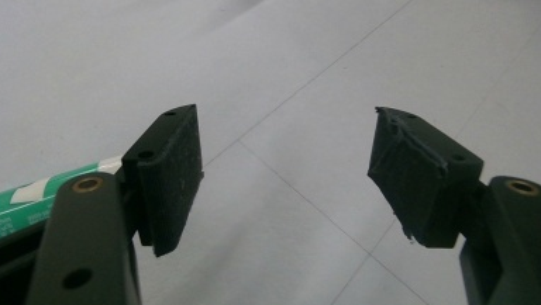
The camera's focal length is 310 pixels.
Work out how far the green tube @ 10,203 is from the camera's viewpoint. (Unit: centimetres) Tell me briefly. Around 12.4 centimeters.
Work out how far the point at 2,69 is from the camera's viewpoint. (Unit: centimetres) Tell me briefly. Around 19.1 centimeters.
Work out how far the point at 202,6 is from the camera's viewpoint. (Unit: centimetres) Tell me briefly. Around 23.8 centimeters.
Work out how far the point at 324,152 is from the camera's viewpoint. (Unit: centimetres) Tell me briefly. Around 17.6 centimeters.
Work out how far the point at 83,118 is from the camera's viewpoint. (Unit: centimetres) Tell me briefly. Around 17.6 centimeters.
